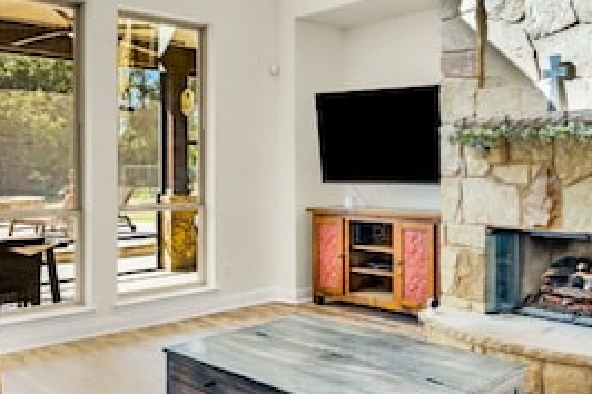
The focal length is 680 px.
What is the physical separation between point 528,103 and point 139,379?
288 centimetres

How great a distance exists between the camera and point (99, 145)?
5.29m

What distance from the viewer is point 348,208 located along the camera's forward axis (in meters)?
6.14

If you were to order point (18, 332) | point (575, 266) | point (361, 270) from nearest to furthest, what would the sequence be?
point (575, 266)
point (18, 332)
point (361, 270)

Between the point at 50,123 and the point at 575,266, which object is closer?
the point at 575,266

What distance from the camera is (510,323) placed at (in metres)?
3.95

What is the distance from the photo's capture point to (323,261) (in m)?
6.10

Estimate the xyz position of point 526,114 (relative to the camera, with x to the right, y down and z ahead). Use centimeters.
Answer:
(142, -51, 399)

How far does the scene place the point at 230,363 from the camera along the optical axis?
2622 mm

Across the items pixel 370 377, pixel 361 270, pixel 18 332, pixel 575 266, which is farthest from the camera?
pixel 361 270

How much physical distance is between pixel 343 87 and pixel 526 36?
2.70 metres

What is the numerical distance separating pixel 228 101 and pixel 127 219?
4.29ft

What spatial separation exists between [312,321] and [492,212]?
162 centimetres

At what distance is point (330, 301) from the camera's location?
612cm

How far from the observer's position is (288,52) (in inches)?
245

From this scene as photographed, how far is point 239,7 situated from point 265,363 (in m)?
4.13

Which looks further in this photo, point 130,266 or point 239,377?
point 130,266

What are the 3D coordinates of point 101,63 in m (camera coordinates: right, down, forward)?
(-1.43, -1.01, 5.30)

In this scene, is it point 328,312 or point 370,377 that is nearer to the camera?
point 370,377

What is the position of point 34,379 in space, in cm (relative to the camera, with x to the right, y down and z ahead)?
(-153, 108, 432)

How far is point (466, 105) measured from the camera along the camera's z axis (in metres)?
4.33

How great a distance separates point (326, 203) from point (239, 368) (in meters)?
3.97

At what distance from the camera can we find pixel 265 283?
6369mm
